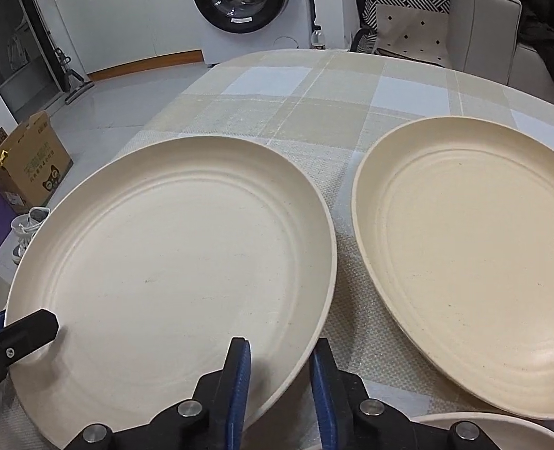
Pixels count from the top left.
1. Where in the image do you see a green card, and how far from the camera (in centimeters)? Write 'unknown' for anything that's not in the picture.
unknown
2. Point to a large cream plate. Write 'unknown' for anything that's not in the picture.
(170, 265)
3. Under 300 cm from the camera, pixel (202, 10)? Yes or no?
yes
